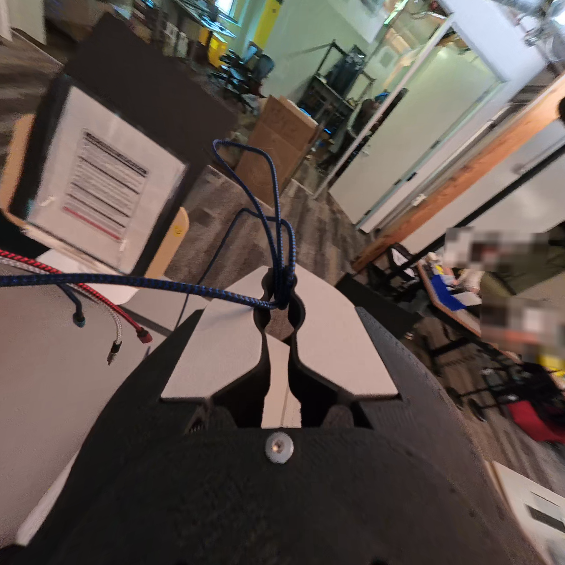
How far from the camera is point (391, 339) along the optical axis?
8.1 centimetres

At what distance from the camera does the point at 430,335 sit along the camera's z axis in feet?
10.78

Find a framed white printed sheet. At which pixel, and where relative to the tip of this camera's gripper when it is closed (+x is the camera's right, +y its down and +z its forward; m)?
(101, 186), offset (-0.362, -0.185, 0.330)

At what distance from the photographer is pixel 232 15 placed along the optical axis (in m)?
4.87

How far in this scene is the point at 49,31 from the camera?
8.383ft

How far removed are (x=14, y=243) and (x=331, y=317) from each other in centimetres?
85.7

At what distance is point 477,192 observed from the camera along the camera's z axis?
4022mm

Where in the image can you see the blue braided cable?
(137, 279)

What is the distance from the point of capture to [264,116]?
7.680ft

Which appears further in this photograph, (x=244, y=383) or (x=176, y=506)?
(x=244, y=383)

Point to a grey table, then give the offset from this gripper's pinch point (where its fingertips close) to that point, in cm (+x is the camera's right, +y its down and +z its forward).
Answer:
(55, 382), offset (-46.7, 21.3, 34.3)

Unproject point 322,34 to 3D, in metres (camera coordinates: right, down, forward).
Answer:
(0.799, -4.962, 4.750)

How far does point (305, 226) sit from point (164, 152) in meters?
2.82

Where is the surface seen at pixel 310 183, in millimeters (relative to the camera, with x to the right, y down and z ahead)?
(520, -1819, 4342)

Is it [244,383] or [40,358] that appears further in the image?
[40,358]

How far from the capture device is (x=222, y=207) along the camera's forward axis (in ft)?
7.85

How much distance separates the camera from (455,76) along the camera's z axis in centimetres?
304.7

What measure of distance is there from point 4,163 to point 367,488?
2319 mm

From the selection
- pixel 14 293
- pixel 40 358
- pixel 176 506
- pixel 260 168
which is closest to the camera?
pixel 176 506

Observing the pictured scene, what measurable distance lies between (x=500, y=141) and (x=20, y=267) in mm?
3165
